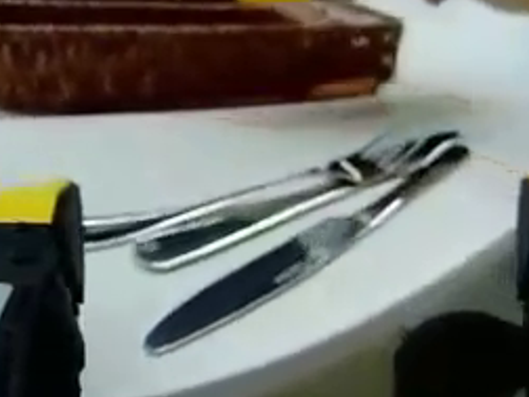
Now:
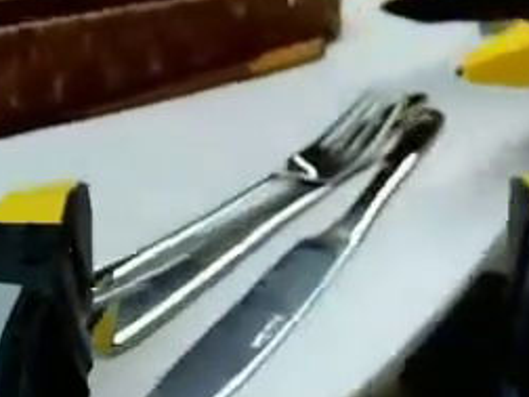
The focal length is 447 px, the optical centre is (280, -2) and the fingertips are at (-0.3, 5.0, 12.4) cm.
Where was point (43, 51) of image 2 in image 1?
[140, 51]
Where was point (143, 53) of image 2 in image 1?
[223, 66]
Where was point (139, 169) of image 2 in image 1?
[205, 154]
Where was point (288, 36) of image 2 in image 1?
[347, 72]
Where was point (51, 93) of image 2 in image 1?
[140, 86]
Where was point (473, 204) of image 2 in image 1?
[482, 215]
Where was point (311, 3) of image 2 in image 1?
[370, 46]
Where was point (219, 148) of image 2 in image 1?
[274, 148]
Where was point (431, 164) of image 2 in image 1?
[452, 183]
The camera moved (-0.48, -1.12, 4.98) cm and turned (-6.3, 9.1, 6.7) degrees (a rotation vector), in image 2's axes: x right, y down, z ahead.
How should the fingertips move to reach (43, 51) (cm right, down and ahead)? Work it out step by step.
Same point in image 1: (140, 51)
Lens distortion: too large to triangulate
Depth by eye ≈ 20.6 cm
Right of the camera ≈ -12.3 cm
Down from the camera ≈ 2.7 cm
Offset = (right, down, depth) - fingertips = (-12.3, 2.7, 20.6) - (-0.3, 5.0, 12.4) = (-12.0, -2.3, 8.2) cm
Between the fingers? no
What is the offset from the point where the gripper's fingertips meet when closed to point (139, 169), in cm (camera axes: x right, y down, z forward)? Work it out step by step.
Same point in image 1: (205, 154)
Lens distortion: too large to triangulate
Depth by eye ≈ 18.4 cm
Right of the camera ≈ -6.4 cm
Down from the camera ≈ 7.7 cm
Offset = (right, down, depth) - fingertips = (-6.4, 7.7, 18.4) - (-0.3, 5.0, 12.4) = (-6.1, 2.7, 6.0) cm
Between the fingers? no
